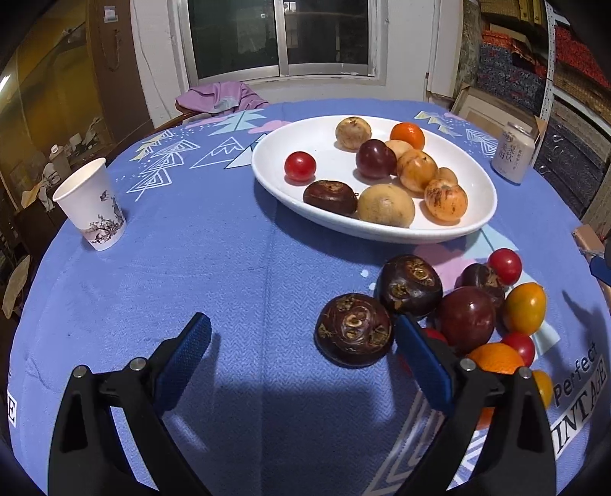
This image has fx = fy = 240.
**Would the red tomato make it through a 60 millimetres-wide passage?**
yes

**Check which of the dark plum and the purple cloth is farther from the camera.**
It would be the purple cloth.

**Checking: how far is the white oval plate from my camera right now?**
132 millimetres.

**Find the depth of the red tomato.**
Close to 204 millimetres.

